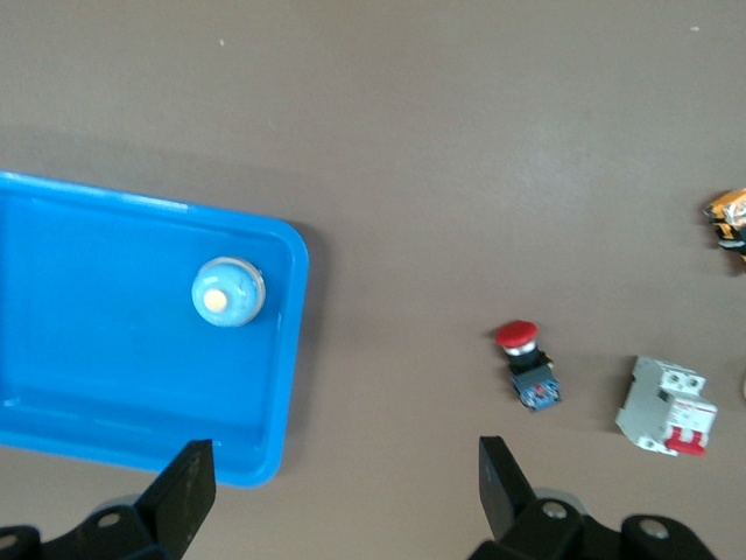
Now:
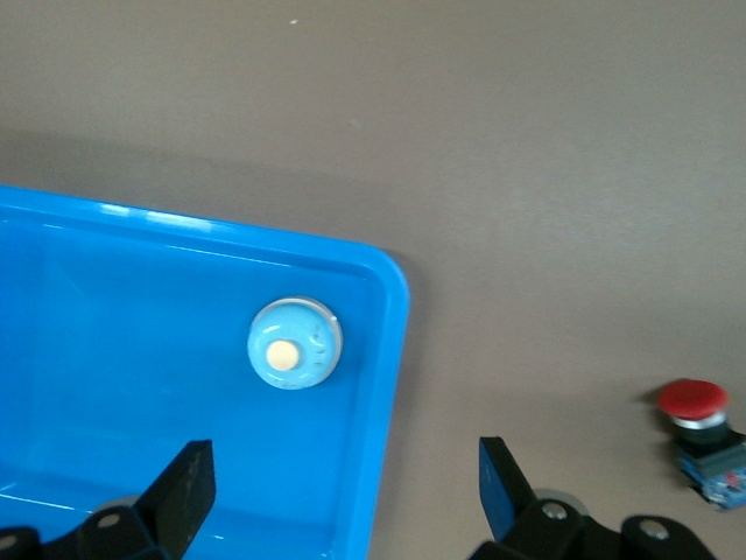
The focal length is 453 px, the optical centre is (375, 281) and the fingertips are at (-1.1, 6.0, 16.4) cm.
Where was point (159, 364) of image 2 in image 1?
[125, 308]
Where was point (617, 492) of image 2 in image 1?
[468, 404]
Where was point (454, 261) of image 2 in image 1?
[348, 232]
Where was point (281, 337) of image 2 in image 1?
[215, 287]
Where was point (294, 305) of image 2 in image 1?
[226, 264]
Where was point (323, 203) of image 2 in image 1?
[249, 186]
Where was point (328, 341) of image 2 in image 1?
[250, 290]
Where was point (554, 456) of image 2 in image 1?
[423, 378]
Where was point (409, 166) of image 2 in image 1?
[314, 158]
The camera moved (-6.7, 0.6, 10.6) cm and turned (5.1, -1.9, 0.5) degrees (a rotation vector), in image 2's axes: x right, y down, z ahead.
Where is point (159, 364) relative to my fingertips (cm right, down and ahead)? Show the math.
In image 1: (125, 308)
Lens distortion: small, but the point shifts too little to triangulate reliably
Depth by eye ≈ 33.3 cm
Right of the camera ≈ -16.1 cm
Down from the camera ≈ 6.1 cm
From the fingertips = (right, down, depth) - fingertips = (-16.1, 6.1, 33.3) - (-1.1, 6.0, 16.4) = (-15.0, 0.1, 16.9) cm
If I closed now, would that point be between the fingertips? no
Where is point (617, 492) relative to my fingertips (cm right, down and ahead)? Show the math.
In image 1: (468, 404)
Lens distortion: small
Corrected for the turn = (468, 404) rotated by (-5.1, 1.9, -0.5) degrees = (488, 449)
Disparity in x = 488 - 617 = -129 px
Pixels from centre = 488 - 375 = 113 px
Depth = (focal length * move right - pixels from centre * move ahead) / disparity = (453 * (-6.7) - 113 * 10.6) / (-129) = (-3035.1 - 1197.8) / (-129) = -4232.9 / (-129) = 32.8 cm
Right of the camera ≈ 17.7 cm
Down from the camera ≈ 15.5 cm
From the fingertips = (right, down, depth) - fingertips = (17.7, 15.5, 32.8) - (-1.1, 6.0, 16.4) = (18.8, 9.5, 16.4) cm
If I closed now, would that point be between the fingertips? no
